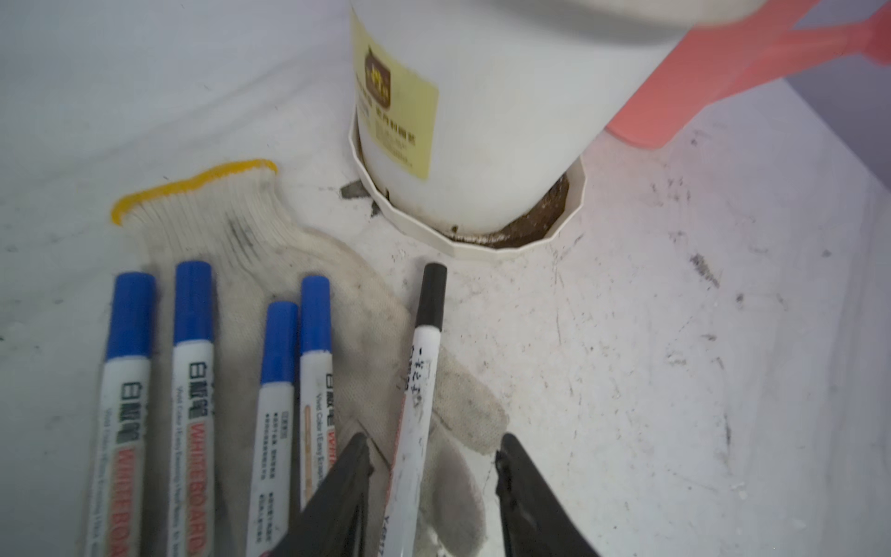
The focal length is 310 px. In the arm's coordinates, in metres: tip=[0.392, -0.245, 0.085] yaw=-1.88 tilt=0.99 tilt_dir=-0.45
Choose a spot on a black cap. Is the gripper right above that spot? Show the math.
Black cap: pixel (431, 302)
Spot straight below the gripper: (411, 458)
Error right in the image: about 0.007 m
Error up in the image: about 0.065 m
Image right, in the arm's axes = (cos(yaw), sin(yaw)) = (cos(-1.88), sin(-1.88)) = (-0.304, -0.953)
Image up, in the arm's axes = (-sin(yaw), cos(yaw)) = (0.953, -0.304)
Move = error right * image right + error up * image up = 0.007 * (-0.304, -0.953) + 0.065 * (0.953, -0.304) = (0.060, -0.026) m
New position = tip + move = (0.392, -0.245) + (0.060, -0.026) = (0.452, -0.271) m
Length of the move = sqrt(0.060^2 + (-0.026)^2) = 0.065 m
Lined up (within 0.02 m)? 0.065 >= 0.02, so no
